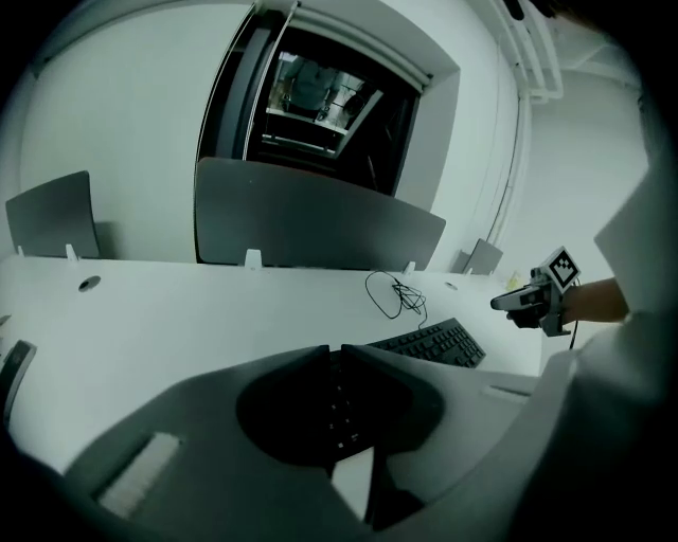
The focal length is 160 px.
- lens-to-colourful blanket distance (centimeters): Not found
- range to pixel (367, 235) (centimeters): 47
